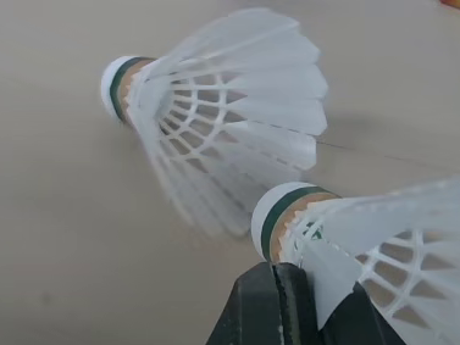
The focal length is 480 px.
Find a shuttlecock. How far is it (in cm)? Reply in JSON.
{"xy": [225, 112], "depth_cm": 17.8}
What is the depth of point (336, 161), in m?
0.20
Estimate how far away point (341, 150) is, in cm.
20.5
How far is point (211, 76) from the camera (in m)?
0.18
